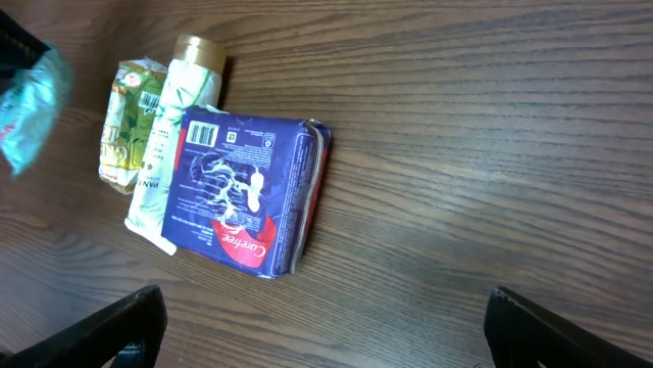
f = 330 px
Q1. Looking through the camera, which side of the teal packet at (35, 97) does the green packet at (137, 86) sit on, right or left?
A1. right

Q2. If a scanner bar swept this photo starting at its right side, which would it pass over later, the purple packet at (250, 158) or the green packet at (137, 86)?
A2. the green packet

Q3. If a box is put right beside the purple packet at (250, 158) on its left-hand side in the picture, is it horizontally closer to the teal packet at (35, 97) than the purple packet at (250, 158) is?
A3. yes

